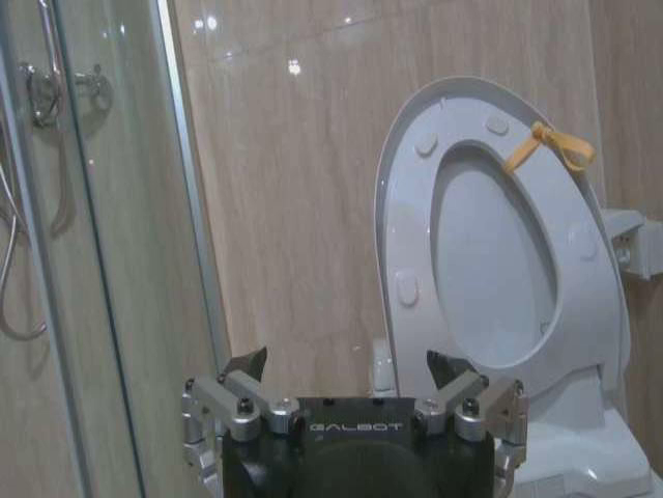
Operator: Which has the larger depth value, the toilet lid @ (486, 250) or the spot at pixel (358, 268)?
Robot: The spot at pixel (358, 268).
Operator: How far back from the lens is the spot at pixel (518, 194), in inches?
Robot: ~23.2 inches.
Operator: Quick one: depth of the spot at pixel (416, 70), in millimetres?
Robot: ~836 millimetres.
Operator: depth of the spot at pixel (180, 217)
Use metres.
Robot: ~0.805 metres.
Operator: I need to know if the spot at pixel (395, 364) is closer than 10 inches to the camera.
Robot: No.
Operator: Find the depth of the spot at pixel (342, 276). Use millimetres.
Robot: ~873 millimetres.
